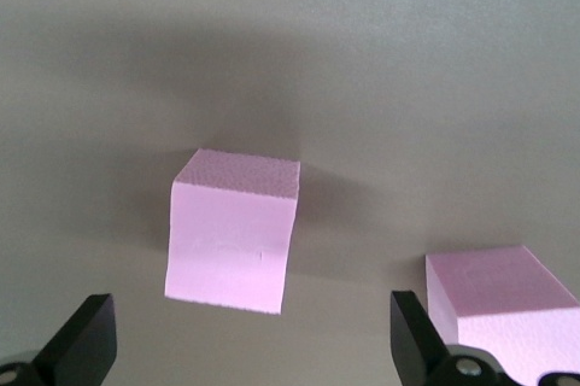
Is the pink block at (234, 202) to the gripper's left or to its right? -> left
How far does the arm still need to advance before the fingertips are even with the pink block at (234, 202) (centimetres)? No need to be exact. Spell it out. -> six centimetres
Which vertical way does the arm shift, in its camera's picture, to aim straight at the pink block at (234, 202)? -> up
